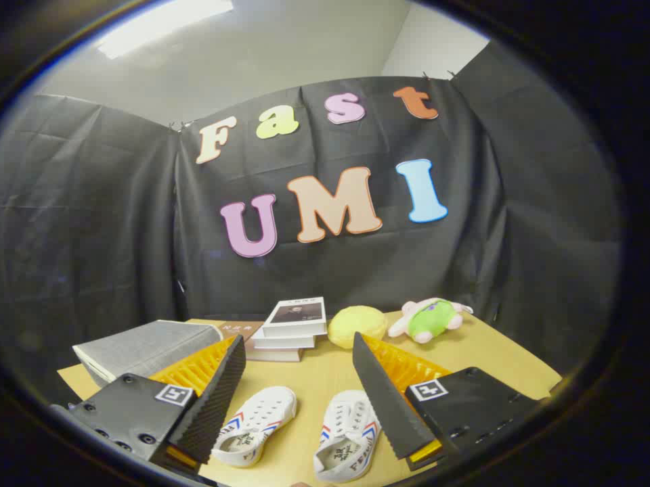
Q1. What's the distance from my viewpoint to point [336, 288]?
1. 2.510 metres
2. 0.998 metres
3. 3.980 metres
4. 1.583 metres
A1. 2

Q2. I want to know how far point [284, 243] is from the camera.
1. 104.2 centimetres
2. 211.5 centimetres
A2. 1

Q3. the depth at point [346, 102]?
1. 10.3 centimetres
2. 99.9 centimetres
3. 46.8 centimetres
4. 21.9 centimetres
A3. 2

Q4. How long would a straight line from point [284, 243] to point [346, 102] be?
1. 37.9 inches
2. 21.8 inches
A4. 1

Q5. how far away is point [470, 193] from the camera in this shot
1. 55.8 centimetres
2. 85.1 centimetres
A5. 2

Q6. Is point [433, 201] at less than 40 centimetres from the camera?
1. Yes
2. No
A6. 2

